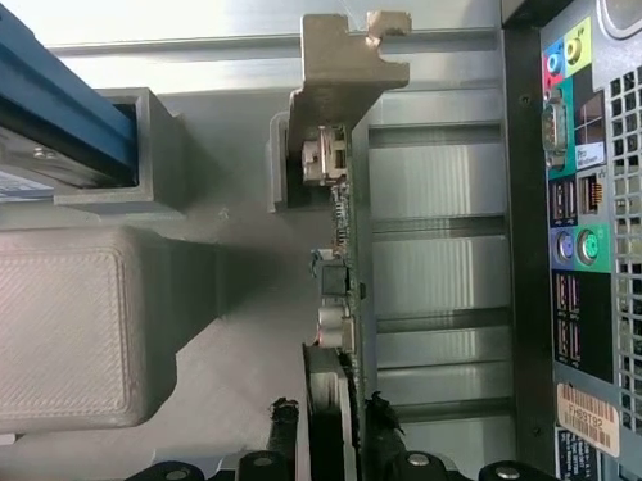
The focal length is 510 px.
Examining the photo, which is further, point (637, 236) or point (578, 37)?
point (578, 37)

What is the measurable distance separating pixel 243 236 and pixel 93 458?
0.365 ft

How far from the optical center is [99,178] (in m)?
0.157

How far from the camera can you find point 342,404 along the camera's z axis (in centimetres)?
13.6

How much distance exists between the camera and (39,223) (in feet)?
0.653

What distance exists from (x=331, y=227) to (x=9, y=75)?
5.26 inches

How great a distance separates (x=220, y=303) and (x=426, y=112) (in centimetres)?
11.9

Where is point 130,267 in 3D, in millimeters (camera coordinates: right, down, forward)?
(-26, 4, 67)

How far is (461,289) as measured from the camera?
0.715ft

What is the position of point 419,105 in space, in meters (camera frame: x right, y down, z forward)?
(0.042, -0.057, 0.219)

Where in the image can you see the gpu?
[339,230]

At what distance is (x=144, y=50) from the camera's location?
0.702 feet

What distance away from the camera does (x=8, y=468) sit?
199 millimetres

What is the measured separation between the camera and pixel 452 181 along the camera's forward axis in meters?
0.219

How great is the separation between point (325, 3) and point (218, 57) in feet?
0.165

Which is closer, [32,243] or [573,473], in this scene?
[32,243]

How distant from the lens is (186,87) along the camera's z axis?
0.214 meters

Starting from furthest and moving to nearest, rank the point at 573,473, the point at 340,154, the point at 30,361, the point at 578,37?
the point at 573,473
the point at 578,37
the point at 340,154
the point at 30,361
